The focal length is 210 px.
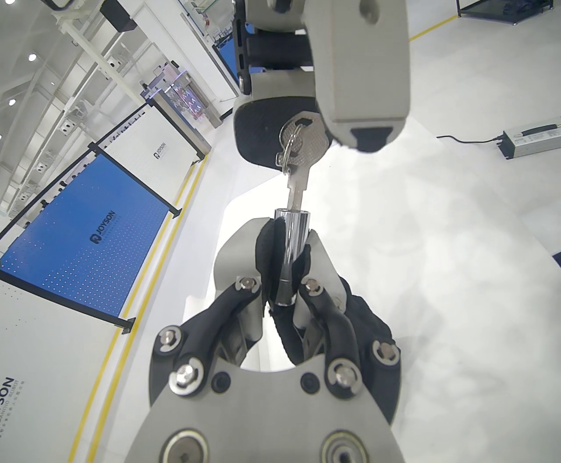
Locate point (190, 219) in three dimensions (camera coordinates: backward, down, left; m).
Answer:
(-2.502, -0.187, 0.933)

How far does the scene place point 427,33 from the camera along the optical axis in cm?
198.3

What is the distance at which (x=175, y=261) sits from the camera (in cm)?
209.9

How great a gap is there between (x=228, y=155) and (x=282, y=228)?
3295mm

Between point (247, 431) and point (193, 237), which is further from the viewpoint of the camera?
point (193, 237)

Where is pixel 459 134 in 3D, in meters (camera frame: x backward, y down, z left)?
(-1.141, -0.585, -1.111)

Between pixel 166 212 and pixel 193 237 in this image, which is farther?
pixel 166 212

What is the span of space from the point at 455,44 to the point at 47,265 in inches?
153.19

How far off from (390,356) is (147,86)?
5587 mm

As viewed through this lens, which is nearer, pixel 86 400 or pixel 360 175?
pixel 360 175

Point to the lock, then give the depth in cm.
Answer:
(286, 267), 11.0 cm

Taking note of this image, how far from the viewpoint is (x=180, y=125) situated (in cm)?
349.4

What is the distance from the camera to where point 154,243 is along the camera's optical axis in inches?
99.88

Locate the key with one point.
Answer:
(309,142)

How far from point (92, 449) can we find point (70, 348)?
0.755 metres

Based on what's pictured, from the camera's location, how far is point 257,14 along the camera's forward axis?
9.3cm

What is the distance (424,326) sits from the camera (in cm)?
26.1

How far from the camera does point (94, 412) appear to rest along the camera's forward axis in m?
1.475

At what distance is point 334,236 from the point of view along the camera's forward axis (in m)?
0.420
